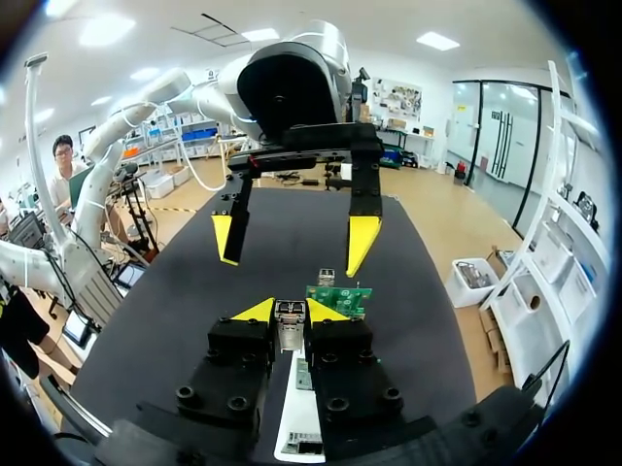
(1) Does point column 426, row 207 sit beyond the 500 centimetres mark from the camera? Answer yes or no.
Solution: No.
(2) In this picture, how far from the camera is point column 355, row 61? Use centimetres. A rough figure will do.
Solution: 291 centimetres.
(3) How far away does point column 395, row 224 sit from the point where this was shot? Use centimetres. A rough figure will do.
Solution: 56 centimetres.
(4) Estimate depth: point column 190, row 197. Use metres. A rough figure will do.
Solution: 2.44 metres.
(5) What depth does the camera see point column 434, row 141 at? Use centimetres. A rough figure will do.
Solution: 338 centimetres.
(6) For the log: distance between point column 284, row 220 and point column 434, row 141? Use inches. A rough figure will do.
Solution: 176 inches.
